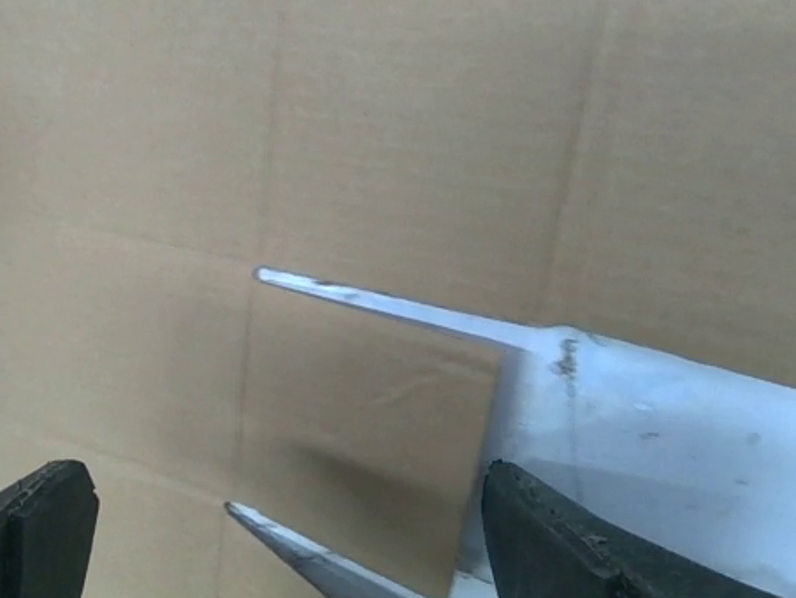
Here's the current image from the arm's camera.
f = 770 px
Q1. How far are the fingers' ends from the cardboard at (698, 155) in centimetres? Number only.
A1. 9.1

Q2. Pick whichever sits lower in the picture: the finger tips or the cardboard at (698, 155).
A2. the finger tips

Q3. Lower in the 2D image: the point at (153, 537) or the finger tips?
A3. the point at (153, 537)

